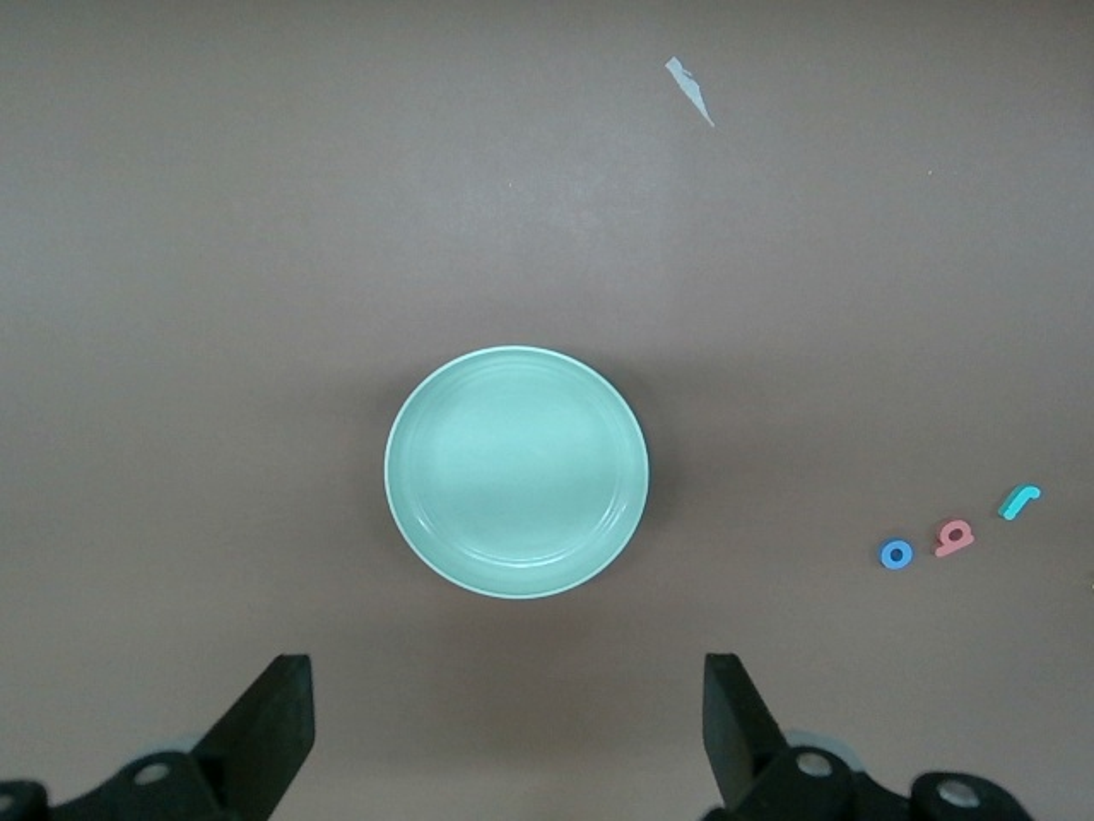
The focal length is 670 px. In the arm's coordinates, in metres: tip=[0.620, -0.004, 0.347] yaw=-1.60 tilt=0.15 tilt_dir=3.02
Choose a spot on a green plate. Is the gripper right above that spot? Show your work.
Green plate: at (518, 471)
Going straight down, the gripper lands at: (544, 391)
Error right in the image ≈ -0.021 m
Error up in the image ≈ -0.063 m
Image right, in the arm's axes = (cos(yaw), sin(yaw)) = (cos(-1.60), sin(-1.60)) = (-0.029, -1.000)
Image up, in the arm's axes = (-sin(yaw), cos(yaw)) = (1.000, -0.029)
Move = error right × image right + error up × image up = -0.021 × (-0.029, -1.000) + (-0.063) × (1.000, -0.029) = (-0.062, 0.023) m
New position = tip + move = (0.620, -0.004) + (-0.062, 0.023) = (0.558, 0.019) m
Distance to move = √((-0.062)² + 0.023²) = 0.066 m
Lined up (within 0.02 m)? 0.066 ≥ 0.02, so no
